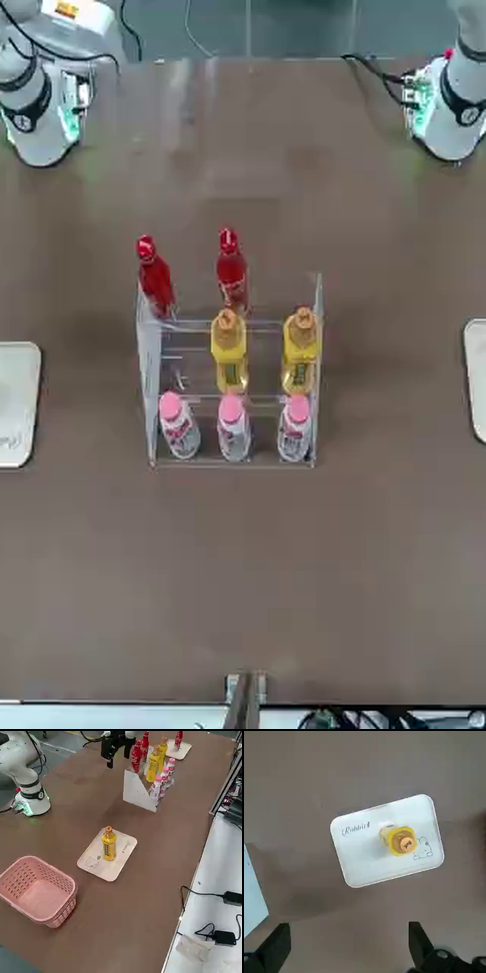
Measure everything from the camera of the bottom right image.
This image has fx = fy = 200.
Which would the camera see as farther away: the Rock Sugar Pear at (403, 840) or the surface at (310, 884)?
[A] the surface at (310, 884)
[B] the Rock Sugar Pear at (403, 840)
A
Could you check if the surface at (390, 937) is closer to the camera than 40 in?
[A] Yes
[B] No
A
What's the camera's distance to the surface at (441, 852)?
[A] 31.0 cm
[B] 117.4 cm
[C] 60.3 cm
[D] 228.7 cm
C
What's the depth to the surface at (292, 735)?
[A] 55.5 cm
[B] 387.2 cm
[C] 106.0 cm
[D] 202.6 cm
A
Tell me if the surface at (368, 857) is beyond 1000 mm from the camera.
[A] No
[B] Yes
A
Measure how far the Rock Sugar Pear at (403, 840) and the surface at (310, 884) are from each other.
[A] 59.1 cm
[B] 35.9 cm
B
